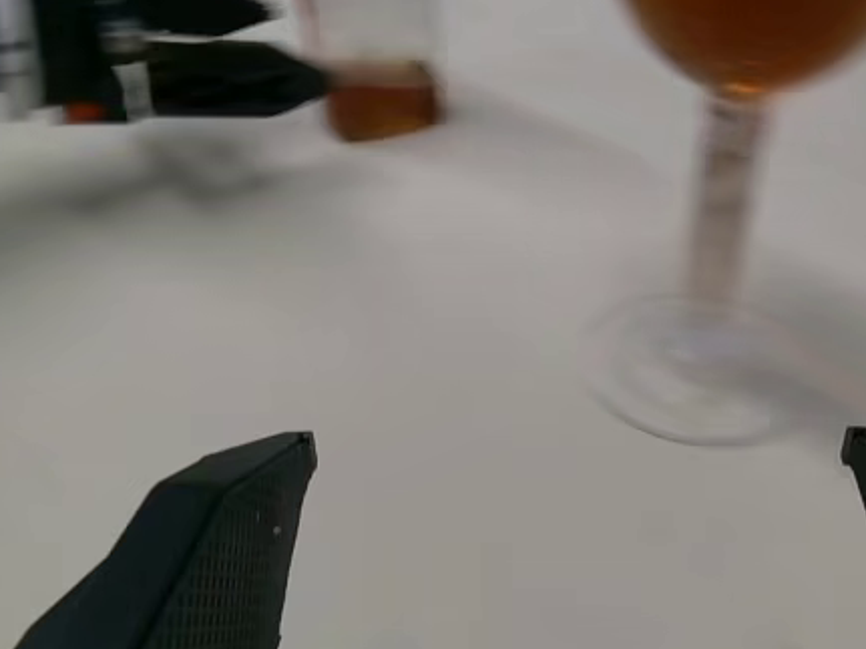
Operator: Need to know how long the drink located at (376, 101) is before moving on. [centimeters] Format: JSON
Robot: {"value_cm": 5.2}
Operator: narrower than 6cm, the drink located at (376, 101)? Format: JSON
Robot: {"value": true}
Operator: depth of the drink located at (376, 101)
[centimeters] Format: JSON
Robot: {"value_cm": 36.0}
